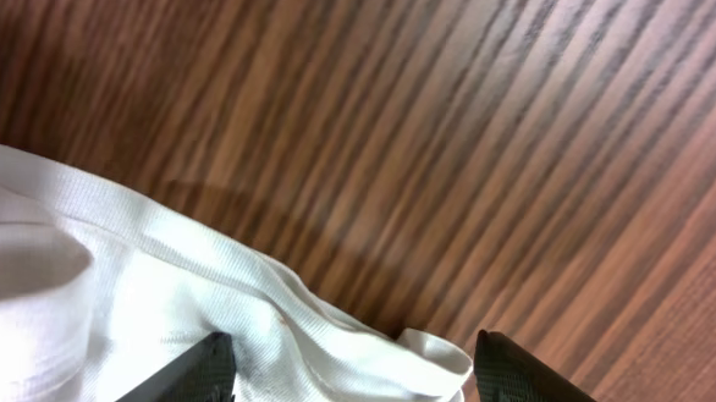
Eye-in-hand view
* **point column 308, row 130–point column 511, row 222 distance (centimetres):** 5.7
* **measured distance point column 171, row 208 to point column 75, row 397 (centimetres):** 5.2
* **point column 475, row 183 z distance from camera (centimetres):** 9.5
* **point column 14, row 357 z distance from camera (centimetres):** 8.0
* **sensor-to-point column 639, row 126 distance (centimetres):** 9.9
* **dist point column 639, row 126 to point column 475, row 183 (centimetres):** 4.6
